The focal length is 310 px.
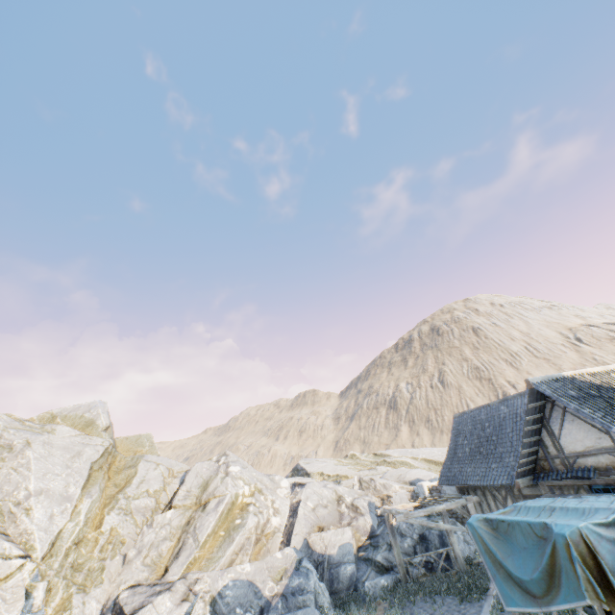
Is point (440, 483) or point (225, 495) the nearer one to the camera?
point (440, 483)

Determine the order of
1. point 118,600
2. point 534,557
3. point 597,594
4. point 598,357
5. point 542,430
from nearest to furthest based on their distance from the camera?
point 597,594, point 534,557, point 542,430, point 118,600, point 598,357

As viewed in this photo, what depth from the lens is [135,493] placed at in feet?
59.5

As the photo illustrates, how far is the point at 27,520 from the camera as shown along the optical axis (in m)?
13.7

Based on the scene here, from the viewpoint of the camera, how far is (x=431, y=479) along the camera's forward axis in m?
23.8

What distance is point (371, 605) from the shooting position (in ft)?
39.7

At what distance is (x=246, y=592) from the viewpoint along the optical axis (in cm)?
1263

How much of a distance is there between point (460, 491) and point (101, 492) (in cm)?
1914

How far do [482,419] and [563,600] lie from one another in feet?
30.1

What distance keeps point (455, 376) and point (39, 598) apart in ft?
255

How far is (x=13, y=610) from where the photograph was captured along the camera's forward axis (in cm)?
1157

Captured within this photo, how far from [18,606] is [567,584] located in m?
18.1

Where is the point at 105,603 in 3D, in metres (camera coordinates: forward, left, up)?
(13.13, 8.64, -12.66)

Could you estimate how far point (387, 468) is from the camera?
95.1ft

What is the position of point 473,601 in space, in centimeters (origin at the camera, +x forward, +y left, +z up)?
(1120, -603, -1069)

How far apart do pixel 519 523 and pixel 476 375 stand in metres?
72.4

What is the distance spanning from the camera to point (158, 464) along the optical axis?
2077cm

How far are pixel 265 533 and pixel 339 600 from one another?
4971mm

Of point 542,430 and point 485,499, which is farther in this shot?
point 485,499

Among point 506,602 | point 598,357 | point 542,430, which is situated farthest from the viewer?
point 598,357

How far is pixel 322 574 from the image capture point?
1511 cm

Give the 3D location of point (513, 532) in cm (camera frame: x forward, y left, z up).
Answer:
(778, -522, -570)

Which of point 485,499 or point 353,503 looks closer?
point 485,499
